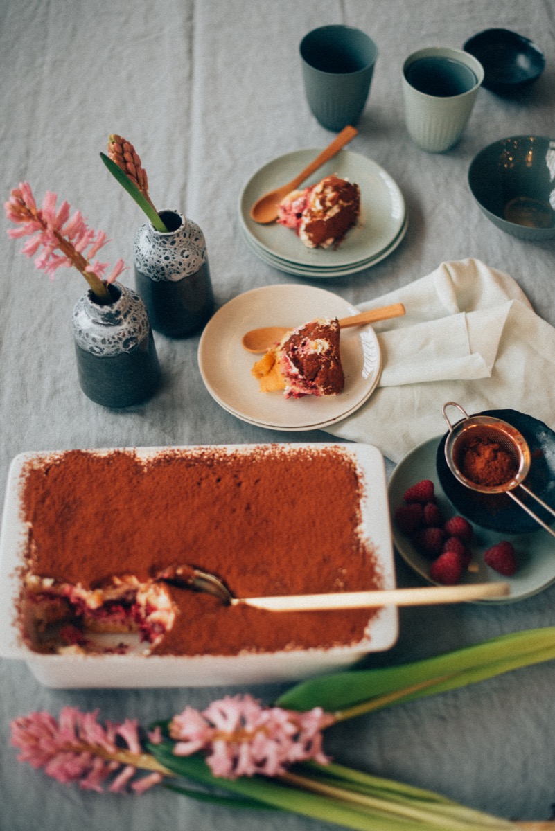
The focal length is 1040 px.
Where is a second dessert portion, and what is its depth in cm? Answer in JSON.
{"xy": [304, 361], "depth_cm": 93.0}
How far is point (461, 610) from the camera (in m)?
0.858
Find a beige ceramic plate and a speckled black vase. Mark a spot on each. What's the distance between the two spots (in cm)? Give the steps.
Beige ceramic plate: at (240, 363), depth ≈ 97.1 cm
Speckled black vase: at (174, 275), depth ≈ 92.8 cm
Offset in the image plane ≈ 9.5 cm
Depth offset = 97.1 - 92.8 = 4.3 cm
Straight-line distance = sqrt(offset in the image plane^2 + depth offset^2) = sqrt(9.5^2 + 4.3^2) = 10.4 cm
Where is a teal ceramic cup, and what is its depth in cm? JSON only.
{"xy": [439, 95], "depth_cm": 112.1}
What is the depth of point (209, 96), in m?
1.182
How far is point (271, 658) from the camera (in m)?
0.771
